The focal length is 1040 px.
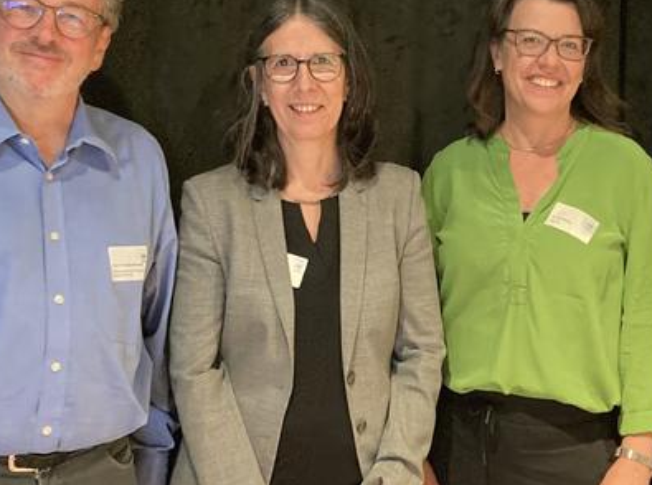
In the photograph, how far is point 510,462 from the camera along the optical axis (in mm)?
2067

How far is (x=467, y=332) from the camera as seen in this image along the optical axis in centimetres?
207

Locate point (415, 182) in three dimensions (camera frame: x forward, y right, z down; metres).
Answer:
(2.05, 0.18, -0.12)

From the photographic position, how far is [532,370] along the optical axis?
201 cm

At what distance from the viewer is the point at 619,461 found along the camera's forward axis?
2.04 m

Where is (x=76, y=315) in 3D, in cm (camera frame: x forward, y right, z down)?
(179, -42, 12)

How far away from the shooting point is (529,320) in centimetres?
202

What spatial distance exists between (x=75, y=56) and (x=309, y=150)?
455mm

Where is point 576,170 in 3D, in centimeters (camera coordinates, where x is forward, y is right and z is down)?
(206, 50, -14)

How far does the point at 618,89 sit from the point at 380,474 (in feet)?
4.86

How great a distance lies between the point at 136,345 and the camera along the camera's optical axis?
6.16 feet

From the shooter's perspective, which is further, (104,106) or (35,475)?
(104,106)

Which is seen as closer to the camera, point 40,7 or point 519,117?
point 40,7

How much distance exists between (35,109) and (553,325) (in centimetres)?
103

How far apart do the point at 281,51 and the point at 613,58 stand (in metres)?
1.27

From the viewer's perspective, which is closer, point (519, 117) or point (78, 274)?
point (78, 274)

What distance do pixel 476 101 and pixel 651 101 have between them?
2.97 feet

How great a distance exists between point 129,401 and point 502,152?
888mm

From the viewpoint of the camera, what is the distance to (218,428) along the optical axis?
1876mm

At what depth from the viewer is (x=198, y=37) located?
2.35m

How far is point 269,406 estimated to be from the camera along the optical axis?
190 centimetres
